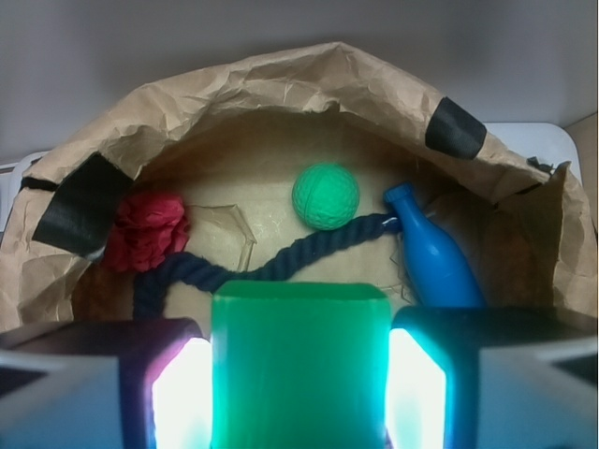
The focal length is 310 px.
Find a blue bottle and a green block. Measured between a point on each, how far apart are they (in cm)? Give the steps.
Blue bottle: pixel (432, 261), depth ~ 17.5 cm
Green block: pixel (300, 365), depth ~ 6.7 cm
Offset across the image ~ 8.2 cm
Depth offset = 17.5 - 6.7 = 10.8 cm
Straight-line distance = sqrt(offset across the image**2 + depth offset**2) = sqrt(8.2**2 + 10.8**2) = 13.6 cm
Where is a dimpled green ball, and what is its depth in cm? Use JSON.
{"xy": [325, 195], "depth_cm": 17.6}
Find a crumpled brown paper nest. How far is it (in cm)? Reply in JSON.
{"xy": [281, 83], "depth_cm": 12.3}
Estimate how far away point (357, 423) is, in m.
0.067
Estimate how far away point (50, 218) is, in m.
0.106
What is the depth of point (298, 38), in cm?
12.1
